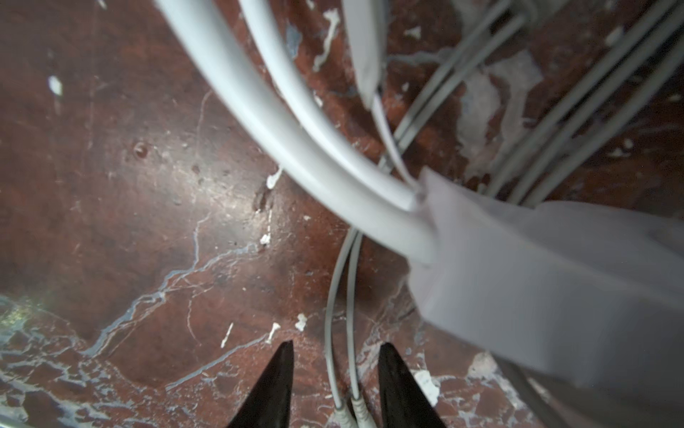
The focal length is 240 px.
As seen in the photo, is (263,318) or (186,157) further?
(263,318)

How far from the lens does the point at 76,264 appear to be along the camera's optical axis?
0.329ft

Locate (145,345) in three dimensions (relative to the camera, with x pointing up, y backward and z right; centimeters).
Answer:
(-5.8, -11.5, -9.0)

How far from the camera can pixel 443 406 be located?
127mm

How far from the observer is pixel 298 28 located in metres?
0.072

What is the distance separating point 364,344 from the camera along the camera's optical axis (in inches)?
4.47

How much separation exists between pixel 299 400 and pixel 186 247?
0.307 feet

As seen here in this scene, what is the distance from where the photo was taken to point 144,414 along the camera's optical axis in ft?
0.432

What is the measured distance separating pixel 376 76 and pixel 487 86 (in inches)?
1.40

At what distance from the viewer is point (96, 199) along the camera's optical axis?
0.297 ft

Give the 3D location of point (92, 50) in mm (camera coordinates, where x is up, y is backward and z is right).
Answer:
(48, -74, -74)

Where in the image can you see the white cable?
(351, 297)

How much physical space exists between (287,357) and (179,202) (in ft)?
0.218

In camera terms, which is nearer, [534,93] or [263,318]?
[534,93]

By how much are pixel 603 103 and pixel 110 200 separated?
174 mm

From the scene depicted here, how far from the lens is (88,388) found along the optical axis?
12.5 centimetres

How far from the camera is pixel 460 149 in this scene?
0.083 m

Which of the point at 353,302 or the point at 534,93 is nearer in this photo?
the point at 534,93
